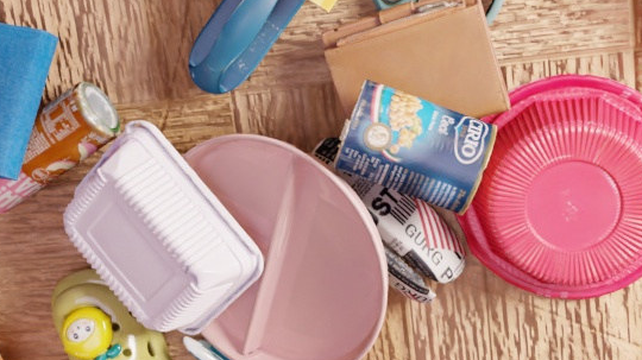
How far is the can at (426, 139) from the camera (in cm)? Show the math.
Edge pixels: (344, 124), (483, 175)
Physical span ≈ 11.5 cm
Apparent span = √((483 − 344)² + (175 − 124)²) = 148 px
Focal length ≈ 1090 px
Depth = focal length × physical span ÷ apparent span = 1090 × 11.5 ÷ 148 = 84.7 cm
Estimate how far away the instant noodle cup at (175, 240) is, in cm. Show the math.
Edge pixels: (97, 161), (224, 310)
Physical span ≈ 16.9 cm
Apparent span = √((224 − 97)² + (310 − 161)²) = 196 px
Depth = focal length × physical span ÷ apparent span = 1090 × 16.9 ÷ 196 = 94.0 cm
